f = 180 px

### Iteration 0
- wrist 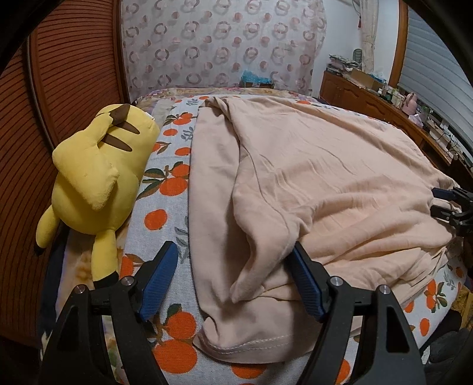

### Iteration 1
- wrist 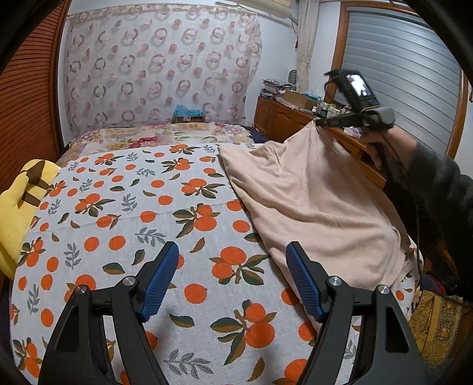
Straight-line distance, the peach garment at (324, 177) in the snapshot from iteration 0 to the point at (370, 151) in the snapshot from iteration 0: 145 mm.
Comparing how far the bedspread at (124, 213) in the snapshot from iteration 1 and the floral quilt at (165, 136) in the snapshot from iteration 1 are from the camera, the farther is the floral quilt.
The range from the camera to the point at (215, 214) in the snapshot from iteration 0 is 136 mm.
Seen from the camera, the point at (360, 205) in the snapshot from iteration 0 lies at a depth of 143 mm.
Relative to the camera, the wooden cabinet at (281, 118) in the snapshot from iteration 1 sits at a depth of 1831 mm.
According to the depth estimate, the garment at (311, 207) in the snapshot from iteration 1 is 257 mm from the camera.
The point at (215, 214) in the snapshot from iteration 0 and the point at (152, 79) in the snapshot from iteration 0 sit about 2166 mm from each other.
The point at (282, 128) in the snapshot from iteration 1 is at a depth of 1850 mm.
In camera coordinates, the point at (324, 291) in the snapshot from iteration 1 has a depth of 67 mm.
